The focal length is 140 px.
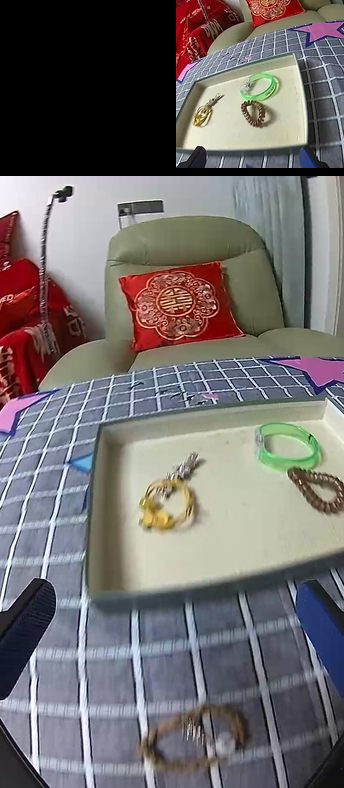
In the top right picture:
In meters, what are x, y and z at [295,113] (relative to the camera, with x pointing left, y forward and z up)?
(-0.060, 0.228, -0.048)

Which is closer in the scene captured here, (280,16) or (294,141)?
(294,141)

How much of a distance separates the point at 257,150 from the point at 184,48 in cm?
127.4

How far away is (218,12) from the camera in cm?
133.0

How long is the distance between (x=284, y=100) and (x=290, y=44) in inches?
8.47

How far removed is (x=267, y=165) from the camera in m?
0.179

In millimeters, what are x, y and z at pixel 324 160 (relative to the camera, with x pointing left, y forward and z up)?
(-90, 156, -98)

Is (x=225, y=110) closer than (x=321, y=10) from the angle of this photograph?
Yes

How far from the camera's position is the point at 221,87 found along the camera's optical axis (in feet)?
1.200

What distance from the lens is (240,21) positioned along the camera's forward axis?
1.603 meters

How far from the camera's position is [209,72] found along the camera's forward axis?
1.523 feet

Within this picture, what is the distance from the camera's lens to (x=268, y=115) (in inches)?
9.59

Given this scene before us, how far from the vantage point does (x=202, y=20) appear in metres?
1.072

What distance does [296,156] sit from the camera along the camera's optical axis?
0.176m

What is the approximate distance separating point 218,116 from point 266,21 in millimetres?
874

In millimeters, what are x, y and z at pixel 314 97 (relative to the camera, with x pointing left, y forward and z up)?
(-98, 238, -21)

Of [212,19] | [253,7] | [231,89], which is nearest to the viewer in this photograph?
[231,89]

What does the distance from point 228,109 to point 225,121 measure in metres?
0.031

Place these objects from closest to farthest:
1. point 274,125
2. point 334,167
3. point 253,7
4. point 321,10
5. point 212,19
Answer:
point 334,167 < point 274,125 < point 321,10 < point 253,7 < point 212,19

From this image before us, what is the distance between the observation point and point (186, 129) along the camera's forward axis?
0.298 m

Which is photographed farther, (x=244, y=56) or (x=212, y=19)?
(x=212, y=19)

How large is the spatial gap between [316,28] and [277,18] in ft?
1.899

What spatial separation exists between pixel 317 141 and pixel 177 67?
130.1 centimetres
